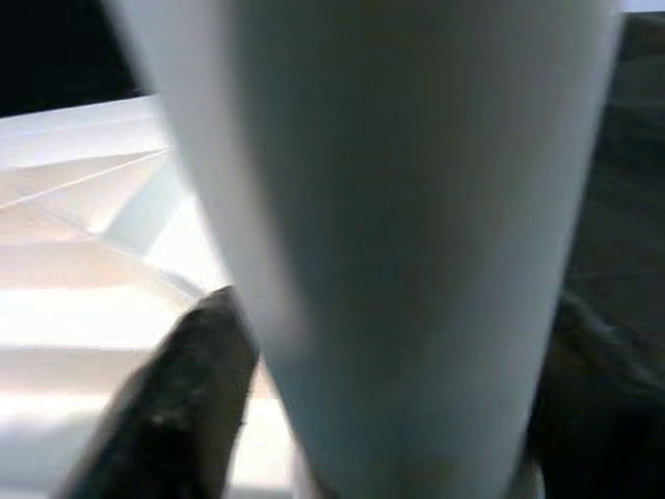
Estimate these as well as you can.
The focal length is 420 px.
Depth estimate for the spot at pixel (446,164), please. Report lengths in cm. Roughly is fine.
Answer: 4 centimetres
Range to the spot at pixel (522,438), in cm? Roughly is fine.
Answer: 6 centimetres
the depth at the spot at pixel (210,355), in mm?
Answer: 66 millimetres
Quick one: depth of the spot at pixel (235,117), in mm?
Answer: 47 millimetres
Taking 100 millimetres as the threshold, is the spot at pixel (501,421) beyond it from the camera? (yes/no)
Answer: no
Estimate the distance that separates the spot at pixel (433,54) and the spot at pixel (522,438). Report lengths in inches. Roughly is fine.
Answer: 2 inches
